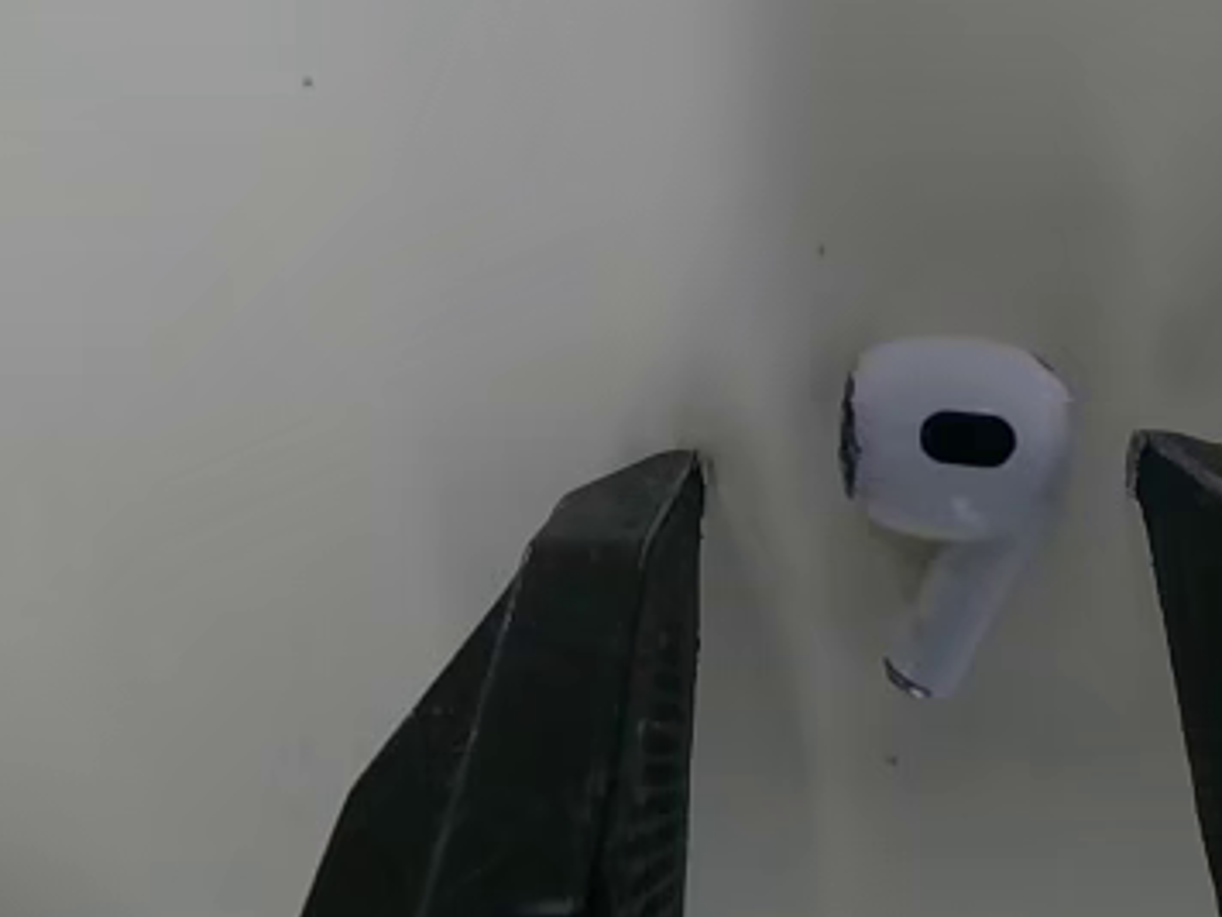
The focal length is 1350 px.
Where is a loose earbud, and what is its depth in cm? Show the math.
Position in the image: (945, 503)
Edge pixels: (870, 516), (1055, 516)
Span in pixels = 1055 - 870 = 185 px
Real span ≈ 1.4 cm
Depth = focal length * real span / span in pixels = 1350 * 1.4 / 185 = 10.2 cm
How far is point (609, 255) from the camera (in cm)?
9.7
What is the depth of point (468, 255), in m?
0.10
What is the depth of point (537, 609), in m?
0.07
